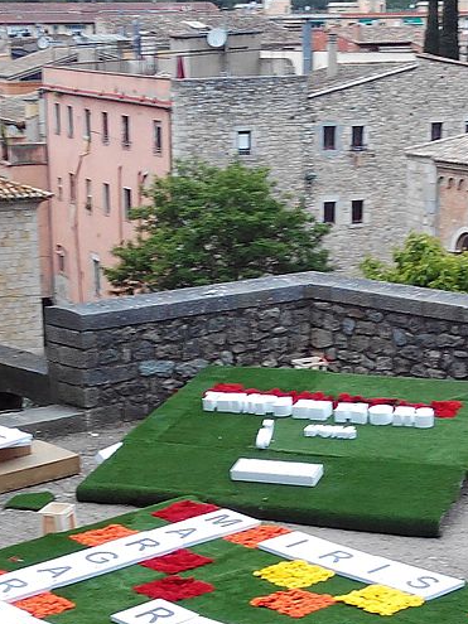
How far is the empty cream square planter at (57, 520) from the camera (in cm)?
997.7
